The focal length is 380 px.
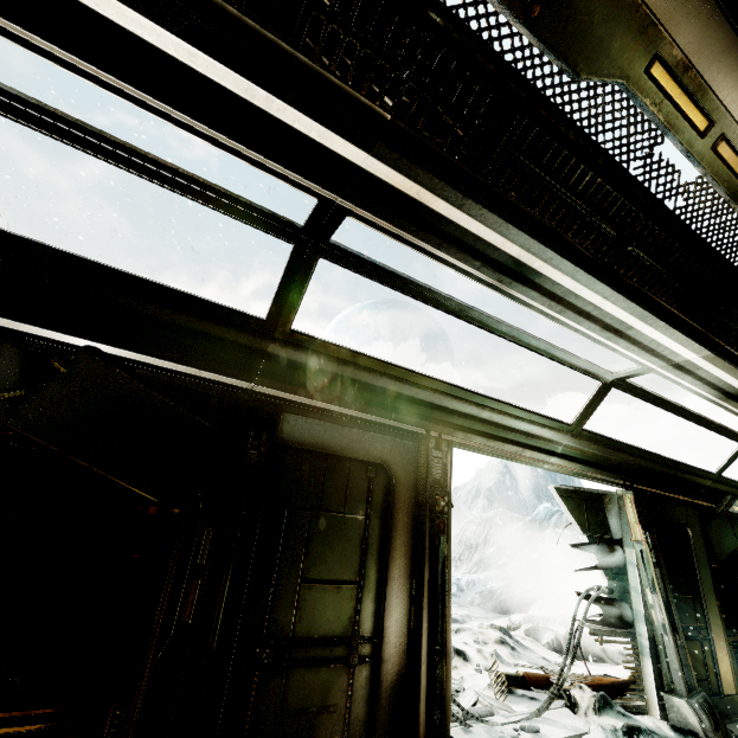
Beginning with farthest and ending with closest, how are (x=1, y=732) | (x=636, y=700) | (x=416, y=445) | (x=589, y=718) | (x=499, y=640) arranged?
(x=499, y=640)
(x=636, y=700)
(x=589, y=718)
(x=416, y=445)
(x=1, y=732)

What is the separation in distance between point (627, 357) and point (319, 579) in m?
3.47

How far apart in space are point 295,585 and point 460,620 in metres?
14.4

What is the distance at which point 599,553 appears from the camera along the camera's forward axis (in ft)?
17.8

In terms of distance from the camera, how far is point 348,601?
2967mm

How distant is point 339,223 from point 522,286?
144cm

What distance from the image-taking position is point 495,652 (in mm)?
6721

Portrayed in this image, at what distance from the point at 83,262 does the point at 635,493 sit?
21.4ft

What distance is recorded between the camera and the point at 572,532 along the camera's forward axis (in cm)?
1939

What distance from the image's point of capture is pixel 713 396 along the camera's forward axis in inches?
170

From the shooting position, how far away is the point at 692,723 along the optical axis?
420cm

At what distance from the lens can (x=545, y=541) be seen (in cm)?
1944

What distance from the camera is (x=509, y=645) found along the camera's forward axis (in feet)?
23.6

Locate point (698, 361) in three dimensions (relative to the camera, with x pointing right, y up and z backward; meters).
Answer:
(3.17, 0.07, -3.63)

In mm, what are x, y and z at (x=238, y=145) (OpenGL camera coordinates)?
(-689, 1181, -2015)

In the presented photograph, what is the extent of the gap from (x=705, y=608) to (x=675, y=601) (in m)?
0.65

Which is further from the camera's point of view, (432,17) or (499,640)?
(499,640)

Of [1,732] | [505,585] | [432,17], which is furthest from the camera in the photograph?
[505,585]

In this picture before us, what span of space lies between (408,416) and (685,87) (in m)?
2.85

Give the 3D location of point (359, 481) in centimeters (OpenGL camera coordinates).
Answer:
(-8, -98, -331)

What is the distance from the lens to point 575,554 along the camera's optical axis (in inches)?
697

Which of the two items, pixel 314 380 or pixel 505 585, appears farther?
pixel 505 585

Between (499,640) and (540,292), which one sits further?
(499,640)
